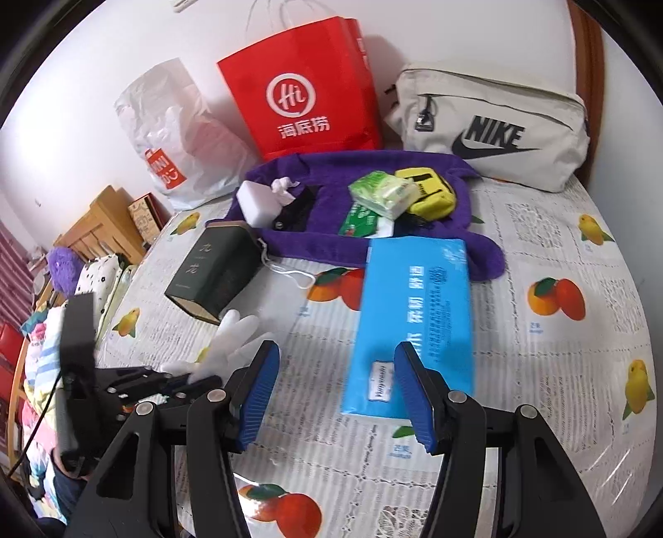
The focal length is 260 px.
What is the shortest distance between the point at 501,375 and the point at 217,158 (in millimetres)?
538

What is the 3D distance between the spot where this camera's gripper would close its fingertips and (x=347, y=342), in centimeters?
11.3

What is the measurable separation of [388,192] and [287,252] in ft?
0.470

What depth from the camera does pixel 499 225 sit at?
0.271m

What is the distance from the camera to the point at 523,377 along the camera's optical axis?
169 millimetres

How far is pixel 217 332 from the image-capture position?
0.242 metres

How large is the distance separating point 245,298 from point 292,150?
298 millimetres

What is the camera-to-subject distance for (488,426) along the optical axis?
0.205 ft

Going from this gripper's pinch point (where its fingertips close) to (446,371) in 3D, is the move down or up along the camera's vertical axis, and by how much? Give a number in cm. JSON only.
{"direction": "down", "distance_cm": 2.1}

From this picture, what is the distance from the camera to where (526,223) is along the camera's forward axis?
26.4cm

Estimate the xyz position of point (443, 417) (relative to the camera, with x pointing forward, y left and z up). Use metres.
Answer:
(0.068, -0.034, -0.044)

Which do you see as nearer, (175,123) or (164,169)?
(175,123)

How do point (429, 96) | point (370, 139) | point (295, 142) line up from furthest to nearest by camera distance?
1. point (295, 142)
2. point (370, 139)
3. point (429, 96)

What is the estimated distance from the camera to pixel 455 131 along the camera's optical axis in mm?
300

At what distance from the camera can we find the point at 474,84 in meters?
0.251

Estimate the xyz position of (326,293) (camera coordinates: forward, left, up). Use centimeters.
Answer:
(27.8, 1.1, -1.3)

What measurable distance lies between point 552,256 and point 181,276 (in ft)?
1.472

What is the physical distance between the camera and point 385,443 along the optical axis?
0.568 feet

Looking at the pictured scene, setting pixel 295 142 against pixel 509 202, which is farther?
pixel 295 142

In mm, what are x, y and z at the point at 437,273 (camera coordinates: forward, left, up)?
(188, -78, 6)

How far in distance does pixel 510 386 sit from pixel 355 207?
27.6cm

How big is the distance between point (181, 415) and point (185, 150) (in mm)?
452

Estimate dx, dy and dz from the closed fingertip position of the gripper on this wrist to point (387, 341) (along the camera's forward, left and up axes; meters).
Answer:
(0.040, -0.033, -0.005)

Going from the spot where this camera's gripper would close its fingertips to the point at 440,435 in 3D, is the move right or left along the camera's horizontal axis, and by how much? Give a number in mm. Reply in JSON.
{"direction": "right", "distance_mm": 30}

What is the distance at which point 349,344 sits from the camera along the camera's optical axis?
0.777 ft

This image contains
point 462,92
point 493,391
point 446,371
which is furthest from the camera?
point 462,92
